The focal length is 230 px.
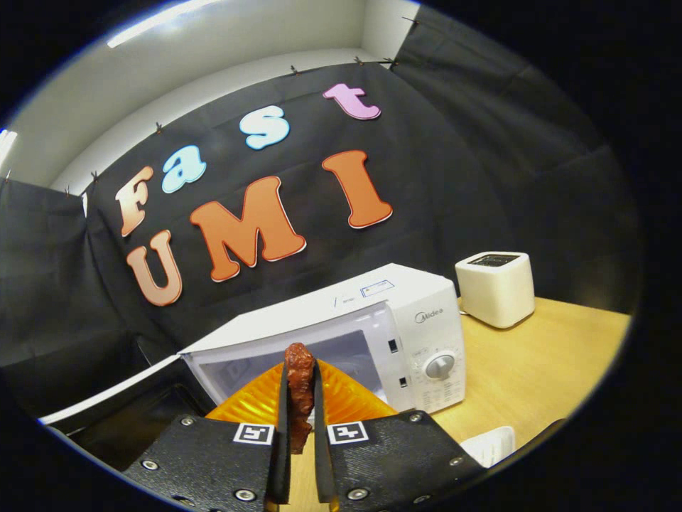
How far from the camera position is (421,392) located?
245 mm

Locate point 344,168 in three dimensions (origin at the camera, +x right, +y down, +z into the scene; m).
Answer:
(0.021, -0.330, 0.701)

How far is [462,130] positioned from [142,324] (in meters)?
1.61

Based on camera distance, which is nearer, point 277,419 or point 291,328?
point 277,419

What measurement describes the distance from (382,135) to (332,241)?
0.48 m

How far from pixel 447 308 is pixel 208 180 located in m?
0.82

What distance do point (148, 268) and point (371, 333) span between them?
836mm

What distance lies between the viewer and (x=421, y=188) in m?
0.71

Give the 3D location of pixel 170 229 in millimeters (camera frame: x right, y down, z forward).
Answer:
(-620, -119, 648)

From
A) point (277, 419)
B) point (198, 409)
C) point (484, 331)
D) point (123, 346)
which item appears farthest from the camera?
point (123, 346)

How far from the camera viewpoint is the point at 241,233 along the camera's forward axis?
678 mm

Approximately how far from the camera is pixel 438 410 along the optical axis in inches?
9.69

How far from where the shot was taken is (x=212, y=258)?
669 millimetres

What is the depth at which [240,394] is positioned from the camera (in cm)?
8.0

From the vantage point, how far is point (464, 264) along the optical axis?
55.3 centimetres

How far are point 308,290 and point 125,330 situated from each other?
0.81 metres

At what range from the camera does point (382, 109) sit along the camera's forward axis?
705 millimetres

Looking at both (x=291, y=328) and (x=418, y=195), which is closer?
(x=291, y=328)

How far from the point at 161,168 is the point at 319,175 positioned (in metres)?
0.65

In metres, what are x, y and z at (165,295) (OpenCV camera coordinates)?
(-0.643, 0.167, 0.638)

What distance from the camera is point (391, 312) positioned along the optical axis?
9.88 inches

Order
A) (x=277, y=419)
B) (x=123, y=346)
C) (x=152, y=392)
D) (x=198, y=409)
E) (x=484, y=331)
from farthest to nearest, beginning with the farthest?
(x=123, y=346)
(x=484, y=331)
(x=198, y=409)
(x=152, y=392)
(x=277, y=419)

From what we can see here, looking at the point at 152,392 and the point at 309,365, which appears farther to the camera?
the point at 152,392
